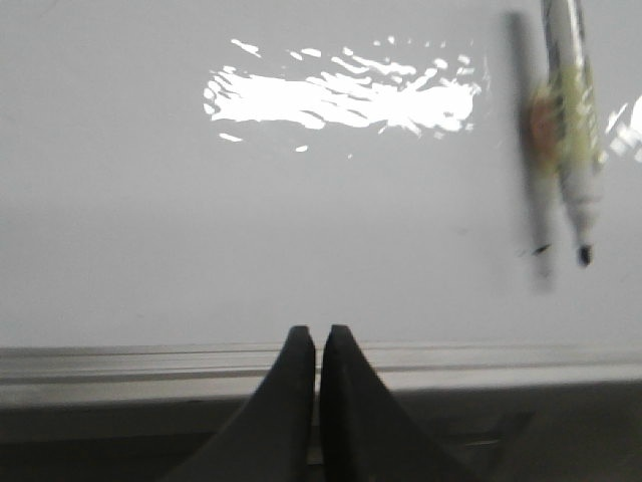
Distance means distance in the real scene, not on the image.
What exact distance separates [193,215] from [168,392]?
0.061 m

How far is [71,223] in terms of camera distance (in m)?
0.170

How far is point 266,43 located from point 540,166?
0.132 m

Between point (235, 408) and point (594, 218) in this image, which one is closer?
point (235, 408)

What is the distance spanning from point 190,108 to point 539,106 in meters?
0.152

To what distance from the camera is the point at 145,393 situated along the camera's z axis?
15.6 centimetres

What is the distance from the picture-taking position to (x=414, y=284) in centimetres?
19.7

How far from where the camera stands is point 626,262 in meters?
0.226

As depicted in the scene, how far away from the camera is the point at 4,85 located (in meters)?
0.173

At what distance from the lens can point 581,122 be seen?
20.9 cm

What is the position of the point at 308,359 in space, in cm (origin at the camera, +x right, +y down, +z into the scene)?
(-0.2, 2.6, 9.4)

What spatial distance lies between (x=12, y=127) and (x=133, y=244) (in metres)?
0.057

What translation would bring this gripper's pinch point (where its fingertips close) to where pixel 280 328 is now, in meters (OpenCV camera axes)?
(-0.015, 0.006, 0.063)

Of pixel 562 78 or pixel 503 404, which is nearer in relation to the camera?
pixel 503 404

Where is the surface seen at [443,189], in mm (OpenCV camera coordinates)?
(52, -13, 209)

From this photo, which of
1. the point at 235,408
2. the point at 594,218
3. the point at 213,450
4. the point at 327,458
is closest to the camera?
the point at 213,450

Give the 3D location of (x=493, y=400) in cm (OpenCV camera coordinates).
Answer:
(6.6, 6.8, 19.1)

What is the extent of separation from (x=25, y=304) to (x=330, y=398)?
0.390 feet

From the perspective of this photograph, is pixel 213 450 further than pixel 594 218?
No

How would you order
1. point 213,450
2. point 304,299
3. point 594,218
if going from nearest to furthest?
point 213,450 < point 304,299 < point 594,218

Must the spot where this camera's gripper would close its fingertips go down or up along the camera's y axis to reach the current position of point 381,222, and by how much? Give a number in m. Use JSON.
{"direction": "up", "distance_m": 0.032}

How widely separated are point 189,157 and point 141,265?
0.141 feet

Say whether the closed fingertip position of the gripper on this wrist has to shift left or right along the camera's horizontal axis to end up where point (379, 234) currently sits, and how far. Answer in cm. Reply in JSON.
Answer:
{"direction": "right", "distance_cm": 2.4}

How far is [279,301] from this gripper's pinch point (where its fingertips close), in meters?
0.067

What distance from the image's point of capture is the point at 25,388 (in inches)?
5.81

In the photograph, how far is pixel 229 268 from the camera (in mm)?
180

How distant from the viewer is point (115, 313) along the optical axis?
6.58 inches
